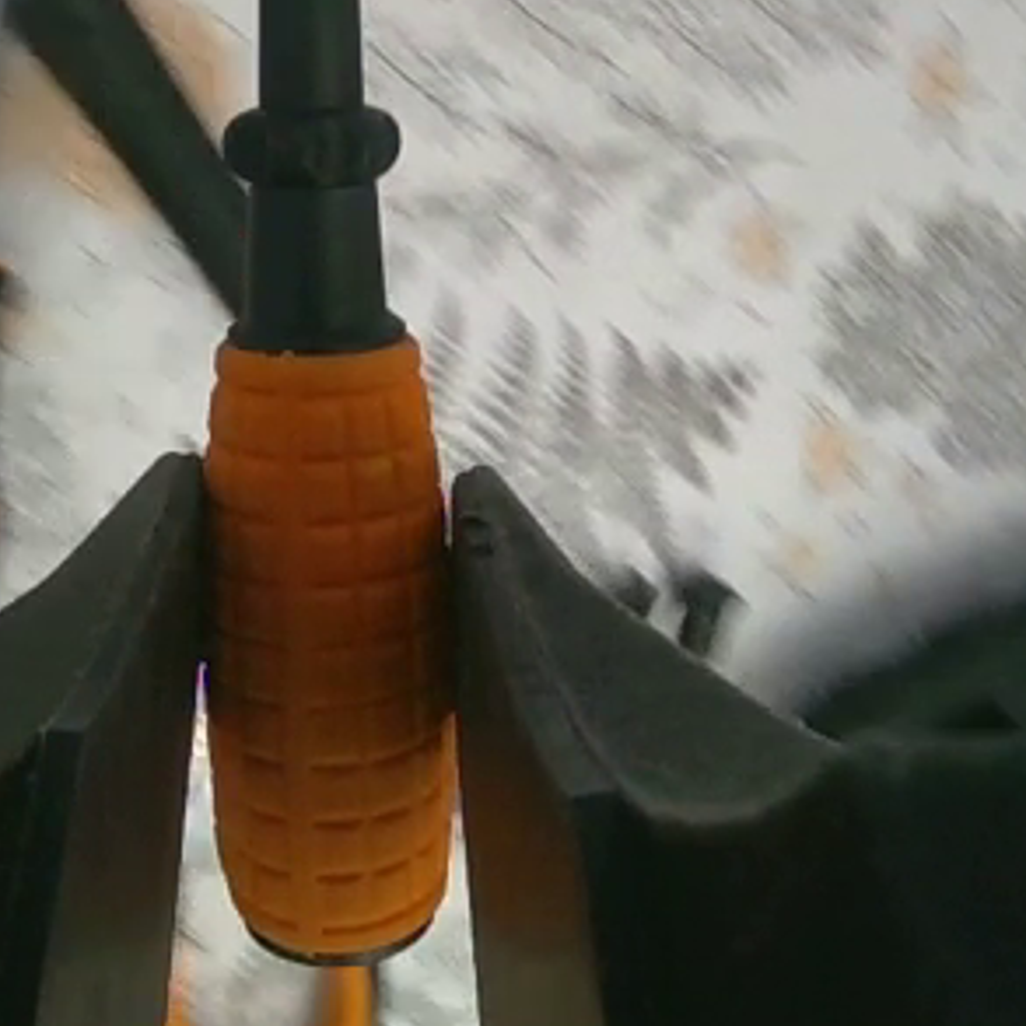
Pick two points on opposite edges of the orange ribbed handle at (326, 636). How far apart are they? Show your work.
Physical size: about 6.1 cm
Endpoints: (318, 354), (337, 960)
Size in the image = sqrt((337 - 318)^2 + (960 - 354)^2) = 606 px
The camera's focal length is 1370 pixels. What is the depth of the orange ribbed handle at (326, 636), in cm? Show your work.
Distance from the camera = focal length * physical size / size in the image = 1370 * 6.1 / 606 = 13.8 cm
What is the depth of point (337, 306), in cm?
12.8
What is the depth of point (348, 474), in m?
0.126
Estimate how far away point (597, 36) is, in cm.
30.7
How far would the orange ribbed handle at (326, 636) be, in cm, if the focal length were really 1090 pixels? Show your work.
Distance from the camera = focal length * physical size / size in the image = 1090 * 6.1 / 606 = 11.0 cm
